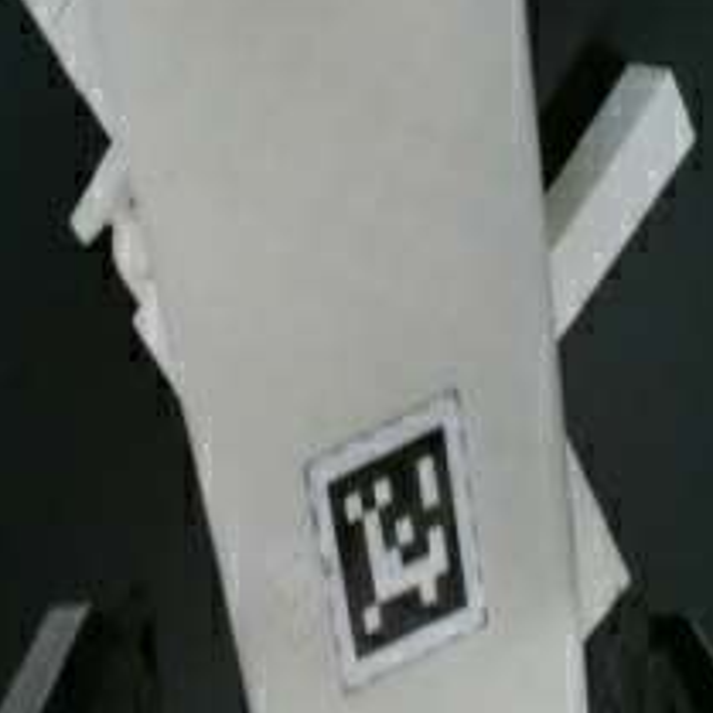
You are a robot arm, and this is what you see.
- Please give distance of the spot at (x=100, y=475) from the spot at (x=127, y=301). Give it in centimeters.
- 5.1 centimeters.
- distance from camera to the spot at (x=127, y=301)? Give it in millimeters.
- 242 millimeters.
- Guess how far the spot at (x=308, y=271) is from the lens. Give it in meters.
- 0.079 meters.
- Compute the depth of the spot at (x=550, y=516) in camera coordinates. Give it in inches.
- 3.5 inches.
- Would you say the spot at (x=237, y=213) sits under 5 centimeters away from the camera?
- Nope.
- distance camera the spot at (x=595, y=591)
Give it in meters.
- 0.131 meters.
